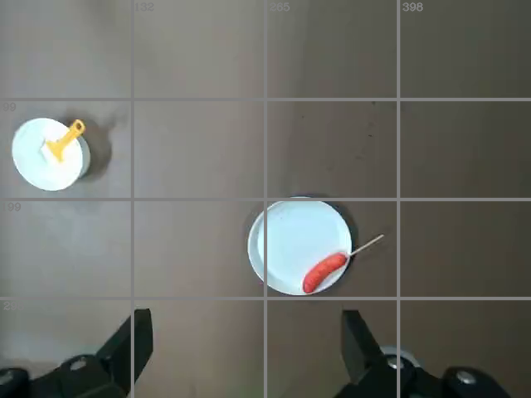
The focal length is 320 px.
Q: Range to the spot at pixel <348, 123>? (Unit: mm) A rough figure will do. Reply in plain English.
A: Measured from the camera, the spot at pixel <348, 123> is 543 mm away.
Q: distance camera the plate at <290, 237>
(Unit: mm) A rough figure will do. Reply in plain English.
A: The depth of the plate at <290, 237> is 578 mm.
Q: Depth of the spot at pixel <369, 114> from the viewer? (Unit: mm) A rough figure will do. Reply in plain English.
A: The distance between the lens and the spot at pixel <369, 114> is 539 mm.
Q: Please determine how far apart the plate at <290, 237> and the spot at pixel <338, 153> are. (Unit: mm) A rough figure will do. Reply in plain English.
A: The vector from the plate at <290, 237> to the spot at pixel <338, 153> has a length of 170 mm.
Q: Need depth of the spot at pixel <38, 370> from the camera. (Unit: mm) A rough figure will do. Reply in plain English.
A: From the viewpoint of this photo, the spot at pixel <38, 370> is 658 mm away.
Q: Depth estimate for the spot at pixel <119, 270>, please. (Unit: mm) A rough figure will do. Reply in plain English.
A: The spot at pixel <119, 270> is at a depth of 611 mm.
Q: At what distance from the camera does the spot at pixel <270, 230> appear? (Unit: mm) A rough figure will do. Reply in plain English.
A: The scene depth at the spot at pixel <270, 230> is 577 mm.
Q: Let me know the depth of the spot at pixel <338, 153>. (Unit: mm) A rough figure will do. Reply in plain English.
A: The estimated depth of the spot at pixel <338, 153> from the camera is 553 mm.
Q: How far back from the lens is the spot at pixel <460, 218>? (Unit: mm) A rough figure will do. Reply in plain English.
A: The scene depth at the spot at pixel <460, 218> is 562 mm.
